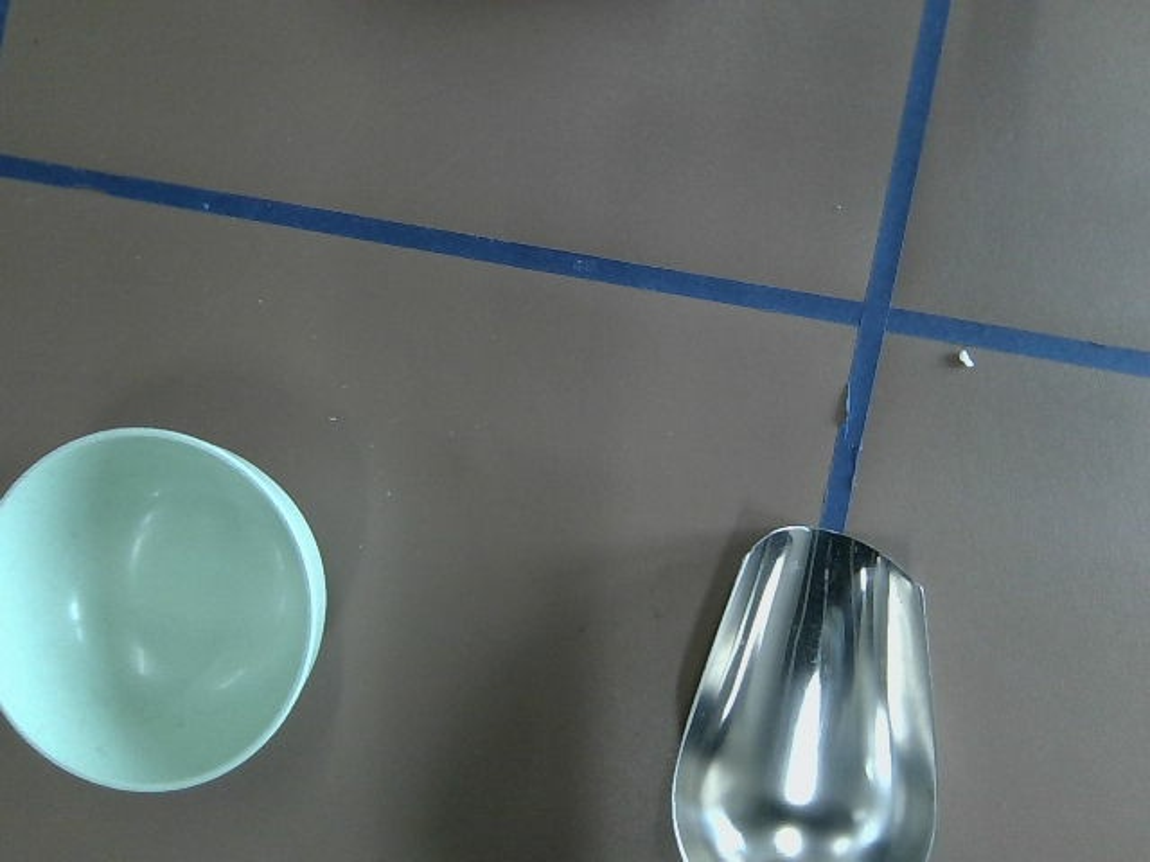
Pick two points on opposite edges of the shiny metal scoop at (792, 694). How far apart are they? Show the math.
Physical span ≈ 9.1 cm
Endpoints: (696, 694), (929, 694)
Span in the image = 929 - 696 = 233 px
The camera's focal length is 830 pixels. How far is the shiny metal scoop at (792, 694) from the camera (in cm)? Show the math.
Depth = focal length × physical span / span in the image = 830 × 9.1 / 233 = 32.4 cm
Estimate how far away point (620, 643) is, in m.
0.350
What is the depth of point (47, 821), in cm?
37.2
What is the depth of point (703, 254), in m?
0.344
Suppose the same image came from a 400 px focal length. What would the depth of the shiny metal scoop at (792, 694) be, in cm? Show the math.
Depth = focal length × physical span / span in the image = 400 × 9.1 / 233 = 15.6 cm
